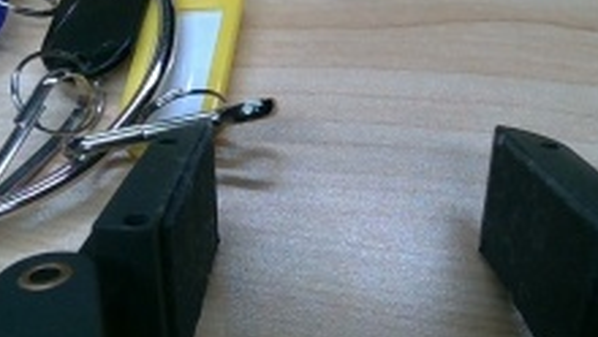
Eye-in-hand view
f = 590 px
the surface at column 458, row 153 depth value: 12 centimetres
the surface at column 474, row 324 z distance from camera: 10 centimetres
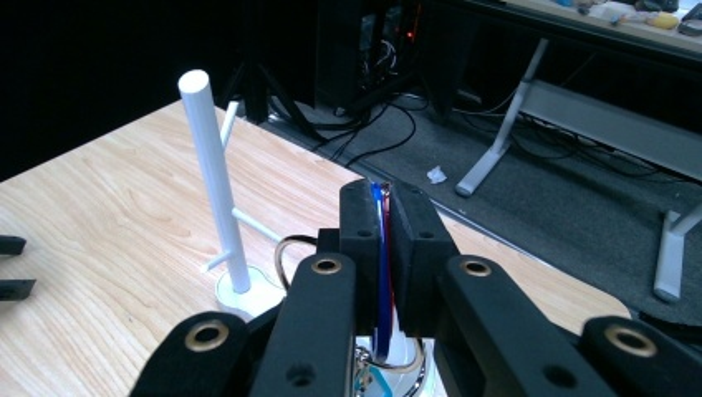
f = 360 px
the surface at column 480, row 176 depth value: 153 centimetres
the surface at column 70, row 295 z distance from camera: 40 centimetres
